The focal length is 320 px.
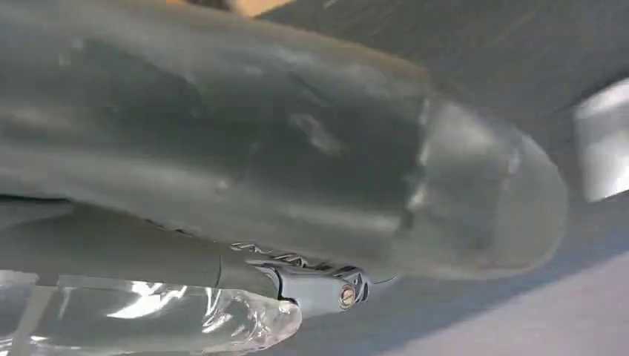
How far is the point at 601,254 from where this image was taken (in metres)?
1.034

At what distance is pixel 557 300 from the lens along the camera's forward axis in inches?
41.45

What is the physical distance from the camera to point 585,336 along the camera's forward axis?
3.572 feet

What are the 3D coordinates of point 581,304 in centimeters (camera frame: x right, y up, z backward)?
(89.6, -41.8, -106.6)

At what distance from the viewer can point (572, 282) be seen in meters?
1.045

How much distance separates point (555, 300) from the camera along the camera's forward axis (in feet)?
3.452

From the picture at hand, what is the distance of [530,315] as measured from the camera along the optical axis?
3.453 ft

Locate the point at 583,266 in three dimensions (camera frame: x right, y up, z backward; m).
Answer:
(0.877, -0.283, -1.037)

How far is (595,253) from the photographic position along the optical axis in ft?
3.380

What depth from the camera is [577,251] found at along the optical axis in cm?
102.3

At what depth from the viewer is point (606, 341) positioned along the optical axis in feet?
3.609

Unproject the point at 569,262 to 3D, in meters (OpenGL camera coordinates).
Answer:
(0.824, -0.266, -1.028)
